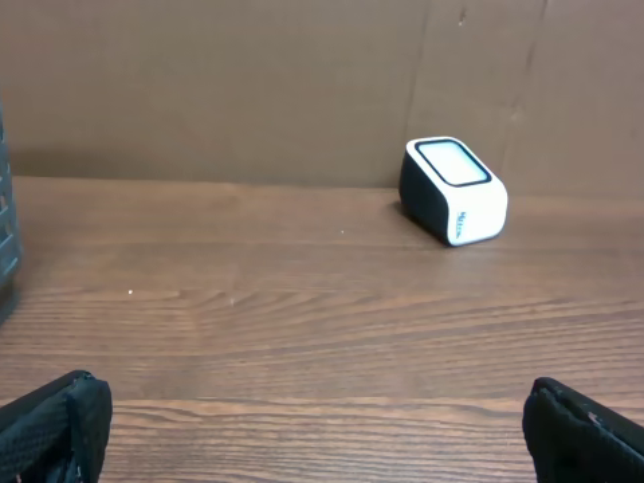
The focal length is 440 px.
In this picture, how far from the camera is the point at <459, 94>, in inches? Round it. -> Roughly 23 inches from the viewpoint.
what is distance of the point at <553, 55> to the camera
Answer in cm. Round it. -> Roughly 56 centimeters.
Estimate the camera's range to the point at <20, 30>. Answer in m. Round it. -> Its depth is about 0.53 meters.
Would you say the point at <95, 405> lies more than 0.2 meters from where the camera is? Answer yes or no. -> No.
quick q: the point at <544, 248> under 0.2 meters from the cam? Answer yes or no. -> No.
